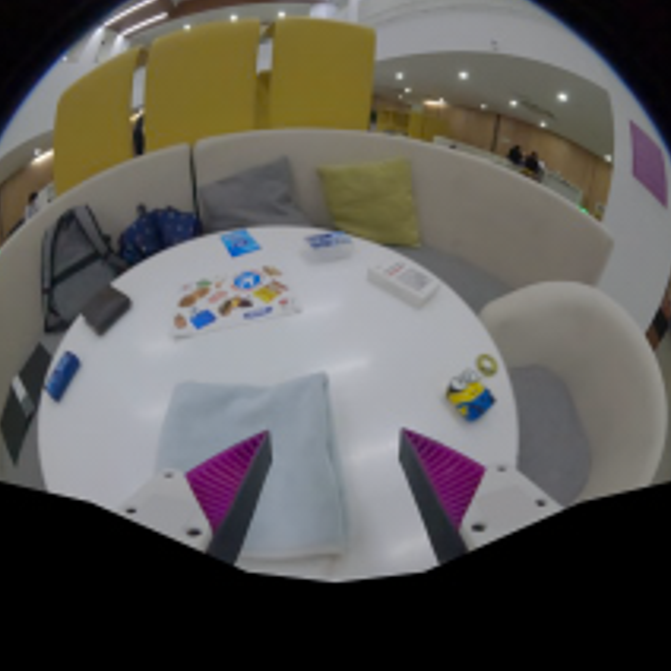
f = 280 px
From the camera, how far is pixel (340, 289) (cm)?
49

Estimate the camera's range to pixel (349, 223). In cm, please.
115

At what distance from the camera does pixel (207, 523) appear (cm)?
7

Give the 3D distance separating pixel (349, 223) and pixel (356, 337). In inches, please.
35

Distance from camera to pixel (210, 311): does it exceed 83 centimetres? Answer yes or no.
no

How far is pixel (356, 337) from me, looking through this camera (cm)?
41

